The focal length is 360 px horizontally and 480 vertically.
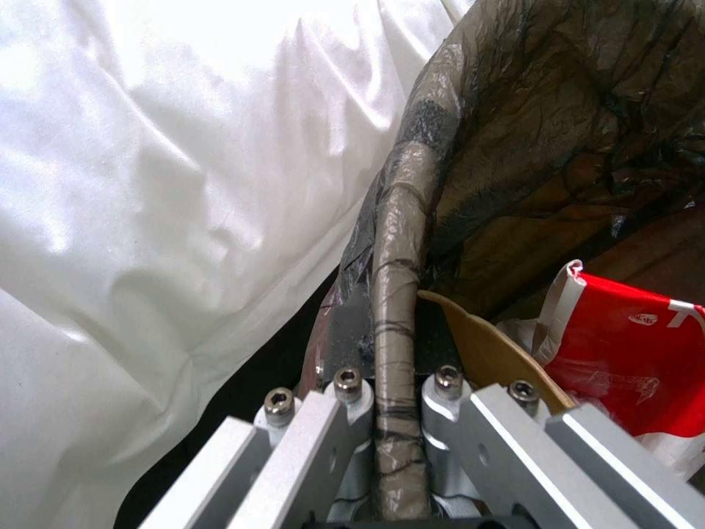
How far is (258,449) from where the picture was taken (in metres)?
0.088

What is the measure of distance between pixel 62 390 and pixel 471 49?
228 millimetres

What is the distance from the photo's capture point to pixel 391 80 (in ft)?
1.178

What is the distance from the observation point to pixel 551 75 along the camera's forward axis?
167 millimetres

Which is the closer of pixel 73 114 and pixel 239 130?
pixel 73 114

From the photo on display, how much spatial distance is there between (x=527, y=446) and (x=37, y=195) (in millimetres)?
227

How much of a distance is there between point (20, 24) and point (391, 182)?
0.198 m

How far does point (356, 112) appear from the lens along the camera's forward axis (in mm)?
337

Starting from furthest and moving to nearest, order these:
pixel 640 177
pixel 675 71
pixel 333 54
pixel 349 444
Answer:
pixel 333 54, pixel 640 177, pixel 675 71, pixel 349 444

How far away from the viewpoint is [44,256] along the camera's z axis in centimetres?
18.0

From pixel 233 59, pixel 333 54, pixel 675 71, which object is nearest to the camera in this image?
pixel 675 71

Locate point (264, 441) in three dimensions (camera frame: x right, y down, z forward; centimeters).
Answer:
(-2.2, 3.3, 9.0)

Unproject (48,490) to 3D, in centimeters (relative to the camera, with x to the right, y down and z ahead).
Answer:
(-15.6, 8.6, 18.3)

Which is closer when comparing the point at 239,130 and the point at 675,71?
the point at 675,71

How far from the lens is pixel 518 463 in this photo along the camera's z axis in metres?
0.073

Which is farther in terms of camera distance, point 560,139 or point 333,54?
point 333,54

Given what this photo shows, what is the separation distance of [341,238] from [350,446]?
0.291 metres

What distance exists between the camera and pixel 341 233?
378mm

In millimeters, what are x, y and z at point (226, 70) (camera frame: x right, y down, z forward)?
(-88, -105, 252)

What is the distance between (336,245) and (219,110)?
0.542ft

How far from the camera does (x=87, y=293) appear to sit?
0.196m

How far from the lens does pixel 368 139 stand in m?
0.355

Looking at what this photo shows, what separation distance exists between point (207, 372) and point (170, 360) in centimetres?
5.2
